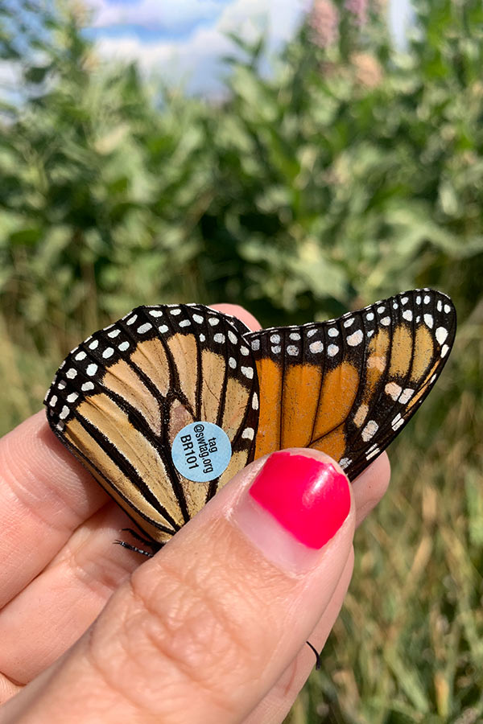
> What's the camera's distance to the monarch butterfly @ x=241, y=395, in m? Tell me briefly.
The z-distance from the camera to the monarch butterfly @ x=241, y=395 is 0.129 m.
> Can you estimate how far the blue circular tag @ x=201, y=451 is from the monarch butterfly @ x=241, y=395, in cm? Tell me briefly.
The 3D distance between the monarch butterfly @ x=241, y=395 and the blue circular tag @ x=201, y=451 comes to 1.1 cm.
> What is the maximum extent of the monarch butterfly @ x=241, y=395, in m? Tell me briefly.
Based on the photo, the length of the monarch butterfly @ x=241, y=395 is estimated at 0.061 m.
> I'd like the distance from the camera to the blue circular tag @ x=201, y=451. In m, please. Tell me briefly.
Relative to the camera, the blue circular tag @ x=201, y=451 sits at a depth of 0.126 m.
